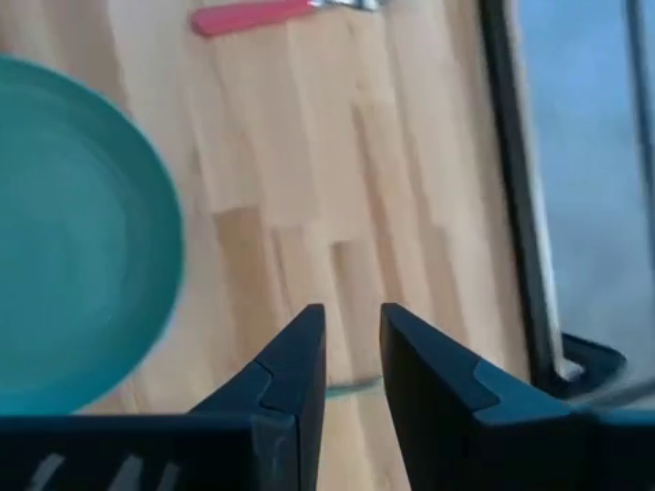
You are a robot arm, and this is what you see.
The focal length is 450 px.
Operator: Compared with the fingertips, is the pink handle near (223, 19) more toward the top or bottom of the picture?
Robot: The pink handle near (223, 19) is nearer the top of the picture than the fingertips.
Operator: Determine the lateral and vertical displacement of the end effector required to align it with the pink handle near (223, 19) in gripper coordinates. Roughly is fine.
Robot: Move the gripper 8 centimeters to the left and 10 centimeters up.
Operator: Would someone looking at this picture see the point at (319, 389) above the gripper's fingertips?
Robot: No.
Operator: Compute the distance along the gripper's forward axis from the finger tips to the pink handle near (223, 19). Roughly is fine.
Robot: 31 centimeters more.
